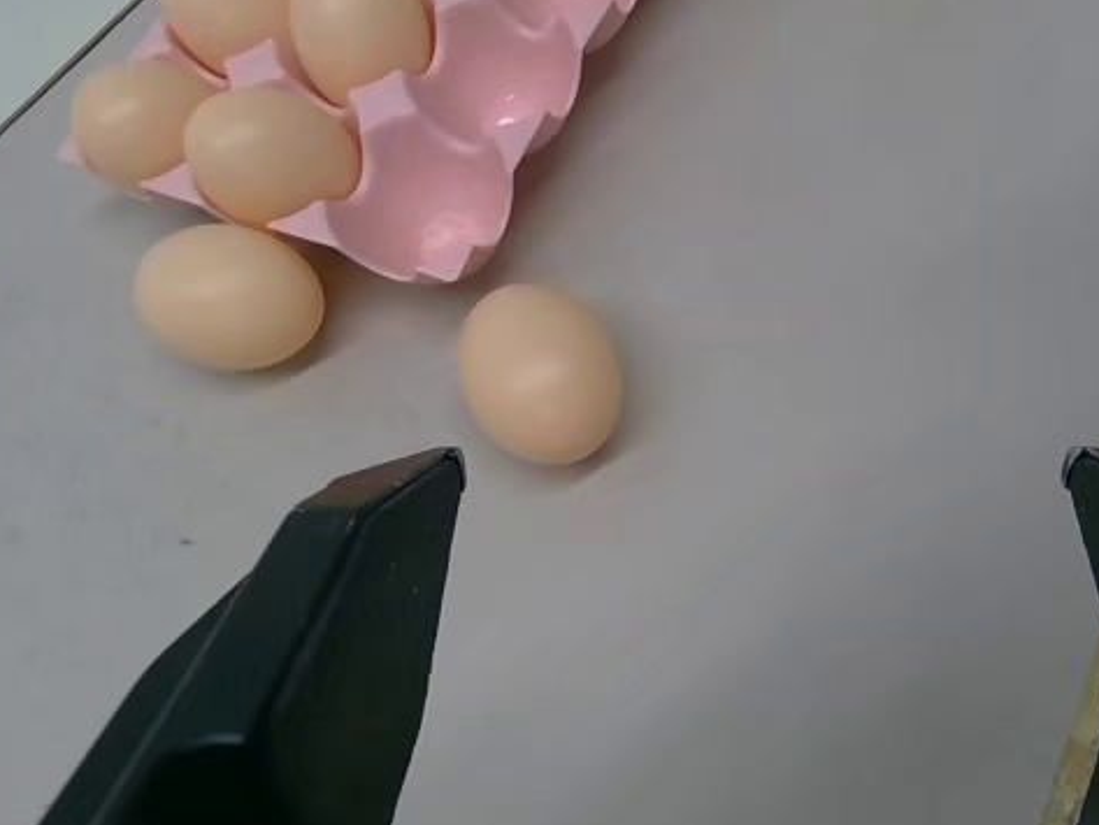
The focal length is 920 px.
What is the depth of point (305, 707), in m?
0.062
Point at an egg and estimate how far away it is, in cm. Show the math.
Position in the image: (537, 363)
Edges: (540, 287), (540, 461)
Span in pixels = 461 - 287 = 174 px
Real span ≈ 4.3 cm
Distance from the camera = focal length · real span / span in pixels = 920 · 4.3 / 174 = 22.7 cm
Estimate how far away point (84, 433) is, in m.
0.252
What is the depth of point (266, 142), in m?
0.237
